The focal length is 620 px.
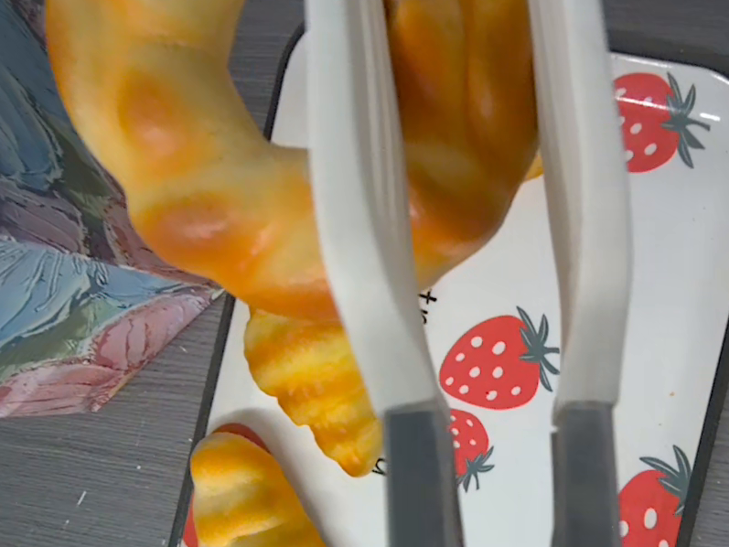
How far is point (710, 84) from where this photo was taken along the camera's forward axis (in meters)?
0.283

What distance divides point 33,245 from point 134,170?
0.594 ft

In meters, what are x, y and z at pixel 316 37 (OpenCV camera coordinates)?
(-0.004, -0.026, 0.084)

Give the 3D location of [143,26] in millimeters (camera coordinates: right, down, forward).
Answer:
(-37, -41, 134)

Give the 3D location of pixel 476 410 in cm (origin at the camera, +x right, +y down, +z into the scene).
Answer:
(5.8, 6.8, 31.6)

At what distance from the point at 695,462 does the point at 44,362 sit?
319mm

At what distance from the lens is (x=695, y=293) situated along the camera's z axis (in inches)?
10.95

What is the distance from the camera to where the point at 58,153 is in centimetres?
34.0

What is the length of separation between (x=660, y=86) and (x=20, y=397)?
0.352 m

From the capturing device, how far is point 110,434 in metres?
0.409

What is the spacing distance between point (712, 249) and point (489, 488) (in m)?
0.162

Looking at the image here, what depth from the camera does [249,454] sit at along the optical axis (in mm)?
341

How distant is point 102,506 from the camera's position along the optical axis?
0.405 meters

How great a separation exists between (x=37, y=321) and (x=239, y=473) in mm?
108

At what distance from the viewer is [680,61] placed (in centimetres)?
29.1

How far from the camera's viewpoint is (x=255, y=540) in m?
0.318

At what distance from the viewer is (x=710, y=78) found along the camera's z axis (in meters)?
0.282
